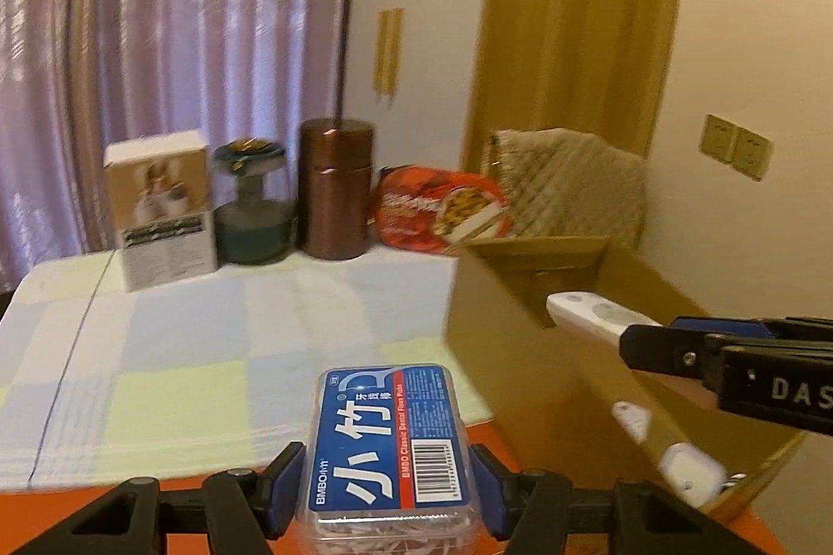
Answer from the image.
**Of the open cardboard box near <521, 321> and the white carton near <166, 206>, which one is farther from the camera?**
the white carton

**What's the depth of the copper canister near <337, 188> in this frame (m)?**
0.58m

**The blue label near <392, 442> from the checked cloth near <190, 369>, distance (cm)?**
36cm

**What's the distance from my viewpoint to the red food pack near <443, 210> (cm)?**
65cm

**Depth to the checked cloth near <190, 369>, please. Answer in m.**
0.44m

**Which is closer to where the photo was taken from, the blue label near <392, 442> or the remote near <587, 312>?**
the blue label

